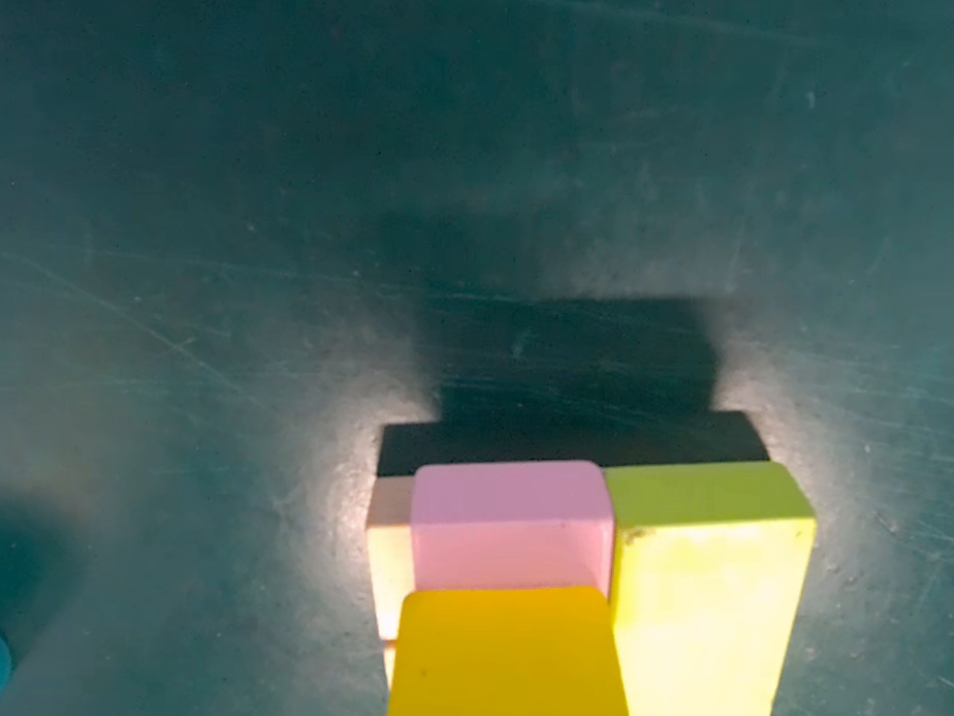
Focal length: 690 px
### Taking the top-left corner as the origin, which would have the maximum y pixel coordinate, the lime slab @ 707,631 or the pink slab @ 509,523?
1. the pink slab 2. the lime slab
2

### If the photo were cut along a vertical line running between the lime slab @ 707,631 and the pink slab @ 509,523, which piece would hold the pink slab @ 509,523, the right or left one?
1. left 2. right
1

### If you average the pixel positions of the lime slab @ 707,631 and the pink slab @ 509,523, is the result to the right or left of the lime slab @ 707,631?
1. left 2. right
1

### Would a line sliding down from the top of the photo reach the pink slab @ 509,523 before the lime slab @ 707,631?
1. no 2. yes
2

